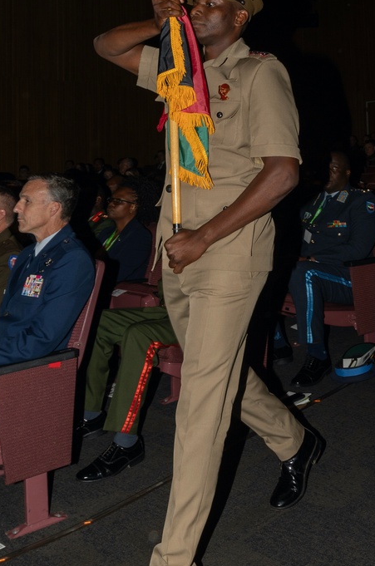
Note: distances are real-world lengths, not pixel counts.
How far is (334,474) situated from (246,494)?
1.06 feet

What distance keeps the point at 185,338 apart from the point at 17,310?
0.87m

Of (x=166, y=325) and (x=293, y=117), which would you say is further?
(x=166, y=325)

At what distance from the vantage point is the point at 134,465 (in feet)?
9.49

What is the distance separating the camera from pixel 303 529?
2.34m

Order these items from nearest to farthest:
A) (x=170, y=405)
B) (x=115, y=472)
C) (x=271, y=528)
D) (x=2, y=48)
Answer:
(x=271, y=528), (x=115, y=472), (x=170, y=405), (x=2, y=48)

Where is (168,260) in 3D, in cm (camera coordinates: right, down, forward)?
(-5, -6, 192)

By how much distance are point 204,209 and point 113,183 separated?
16.5 feet

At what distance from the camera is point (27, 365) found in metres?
2.29

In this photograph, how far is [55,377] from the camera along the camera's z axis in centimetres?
237

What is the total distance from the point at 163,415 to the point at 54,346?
1.08m

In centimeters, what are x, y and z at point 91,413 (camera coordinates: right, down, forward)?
(-40, 54, 328)

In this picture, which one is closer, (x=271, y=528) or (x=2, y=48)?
(x=271, y=528)

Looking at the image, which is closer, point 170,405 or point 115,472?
point 115,472

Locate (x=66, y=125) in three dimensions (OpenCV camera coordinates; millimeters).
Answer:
(-2407, -3137, 14174)

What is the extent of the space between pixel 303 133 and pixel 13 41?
5798 millimetres

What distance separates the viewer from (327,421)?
3.10m

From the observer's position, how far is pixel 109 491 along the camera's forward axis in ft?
8.93

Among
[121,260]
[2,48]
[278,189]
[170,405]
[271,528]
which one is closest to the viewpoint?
[278,189]

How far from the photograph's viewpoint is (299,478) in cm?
250

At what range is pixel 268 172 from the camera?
1821 mm

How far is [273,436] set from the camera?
2423 mm

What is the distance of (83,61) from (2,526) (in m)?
12.8
